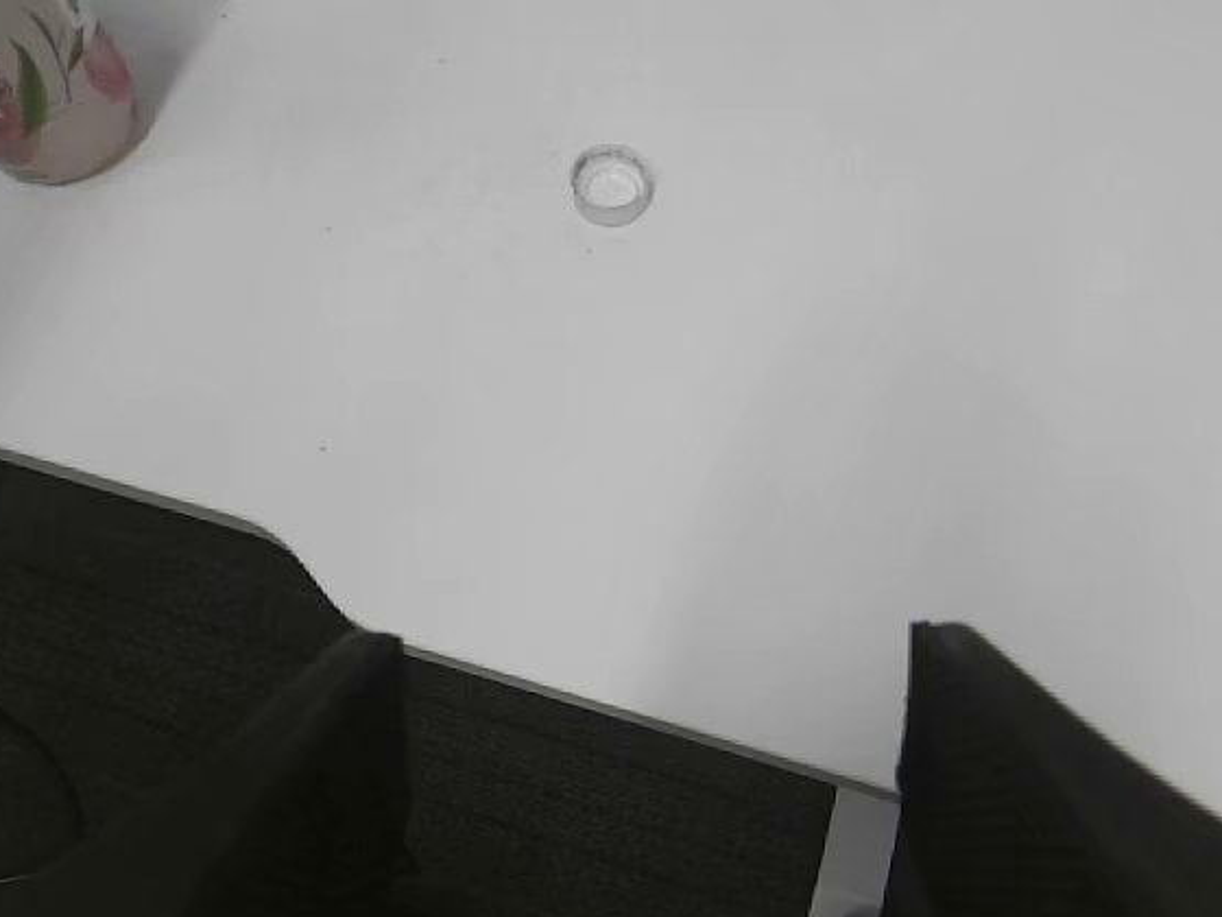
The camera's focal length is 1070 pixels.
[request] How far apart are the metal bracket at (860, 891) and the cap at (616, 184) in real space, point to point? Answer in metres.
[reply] approx. 0.724 metres
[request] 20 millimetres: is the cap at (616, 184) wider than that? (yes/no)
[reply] yes
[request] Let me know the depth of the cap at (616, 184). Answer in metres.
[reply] approx. 0.412 metres
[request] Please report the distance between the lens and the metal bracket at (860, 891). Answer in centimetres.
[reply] approx. 93.3 centimetres
